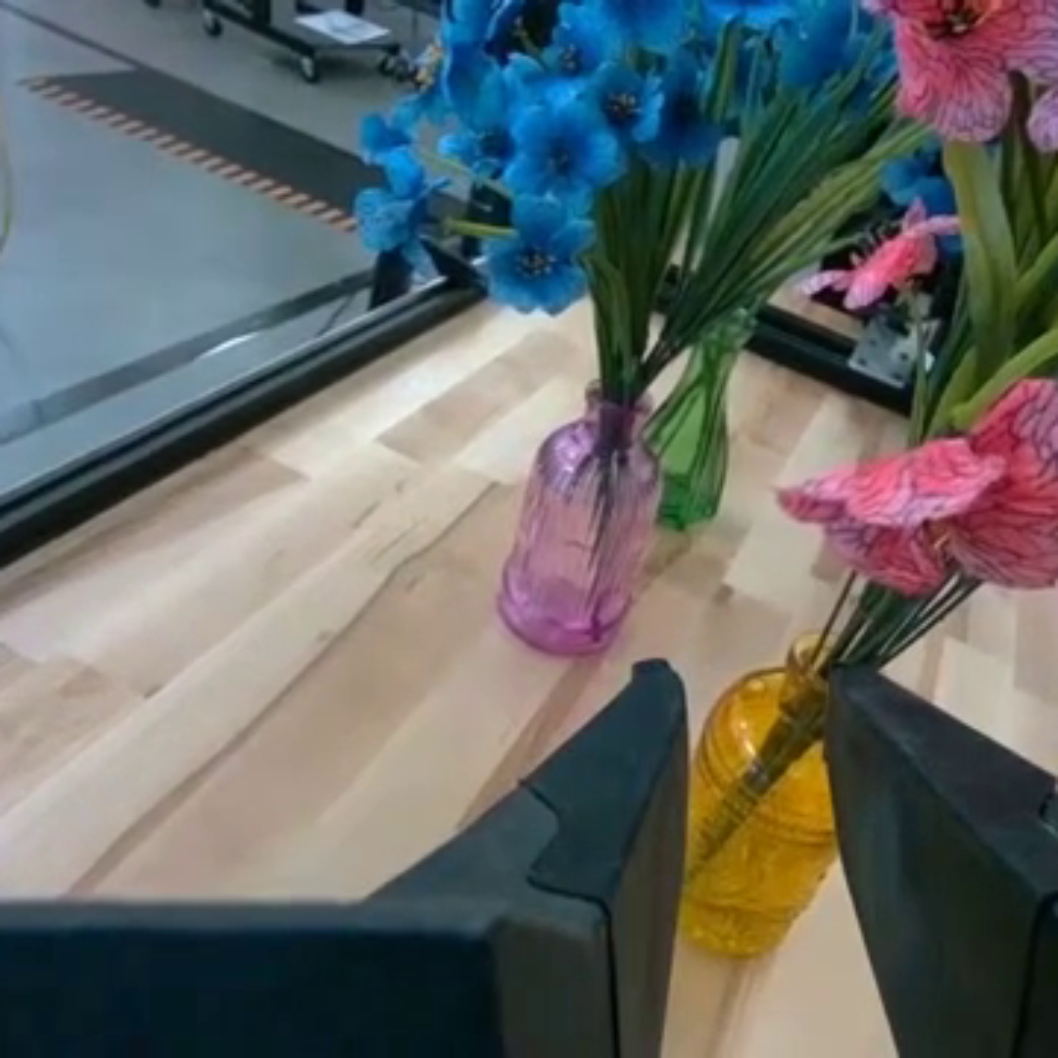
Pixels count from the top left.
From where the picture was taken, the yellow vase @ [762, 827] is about 0.320 metres away.
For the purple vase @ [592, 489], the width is 0.060 metres.
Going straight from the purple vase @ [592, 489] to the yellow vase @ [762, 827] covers 0.167 metres.
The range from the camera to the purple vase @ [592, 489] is 0.417 metres.
